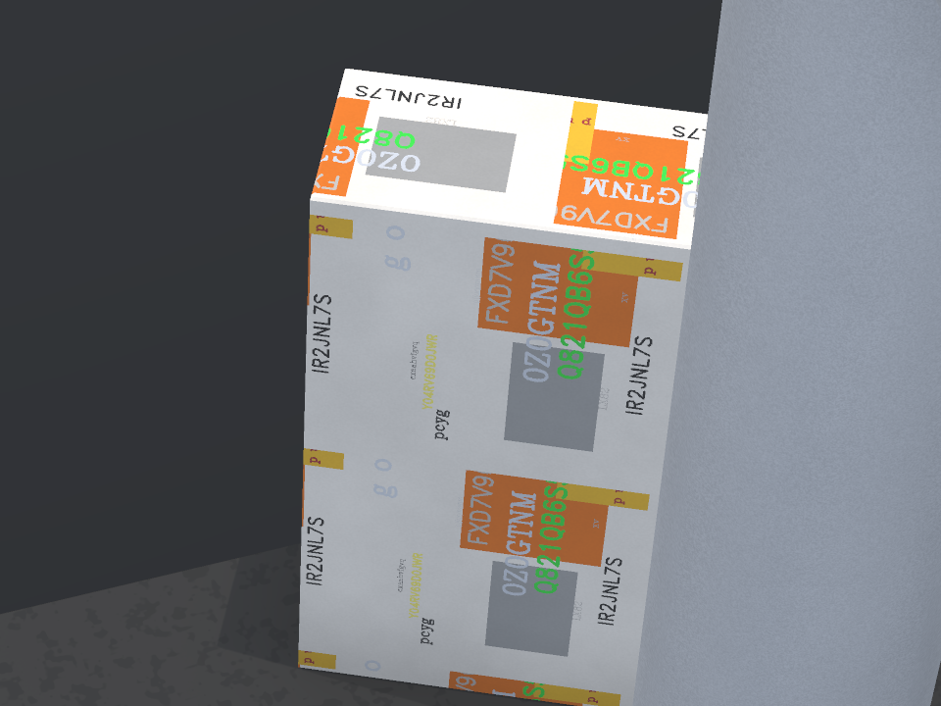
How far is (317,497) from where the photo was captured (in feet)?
2.87

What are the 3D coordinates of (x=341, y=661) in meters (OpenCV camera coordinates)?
(-0.041, 0.098, 0.924)

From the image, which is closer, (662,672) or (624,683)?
(662,672)

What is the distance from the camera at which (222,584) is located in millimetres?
954

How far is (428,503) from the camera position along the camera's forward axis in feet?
2.85

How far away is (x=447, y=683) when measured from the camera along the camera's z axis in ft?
3.04

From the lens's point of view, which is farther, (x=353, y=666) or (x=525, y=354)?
(x=353, y=666)

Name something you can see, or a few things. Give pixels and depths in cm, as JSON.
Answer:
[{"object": "box", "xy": [490, 383], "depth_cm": 83.3}]

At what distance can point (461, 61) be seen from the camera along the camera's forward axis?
1.31 m

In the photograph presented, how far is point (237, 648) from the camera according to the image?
0.93 meters

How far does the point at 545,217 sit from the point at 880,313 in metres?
0.26

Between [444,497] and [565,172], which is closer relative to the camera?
[565,172]

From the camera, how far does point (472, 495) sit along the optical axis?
2.838ft

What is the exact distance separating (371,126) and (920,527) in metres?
0.28

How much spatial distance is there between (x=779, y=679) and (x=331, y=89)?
72.3 centimetres

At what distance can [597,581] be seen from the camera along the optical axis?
0.88 m

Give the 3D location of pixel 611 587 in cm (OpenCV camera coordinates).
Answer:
(4.3, 7.2, 88.5)

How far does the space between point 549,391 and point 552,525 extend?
0.06m
